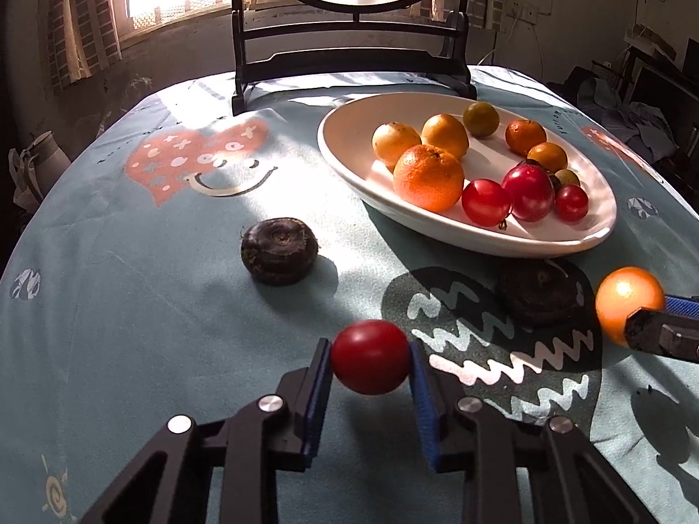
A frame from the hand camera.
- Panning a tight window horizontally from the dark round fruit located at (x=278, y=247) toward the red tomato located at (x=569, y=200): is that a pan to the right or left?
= right
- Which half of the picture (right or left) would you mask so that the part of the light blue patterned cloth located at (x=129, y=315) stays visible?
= right
